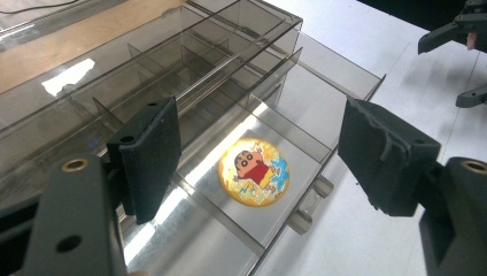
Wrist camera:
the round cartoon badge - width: 42 millimeters
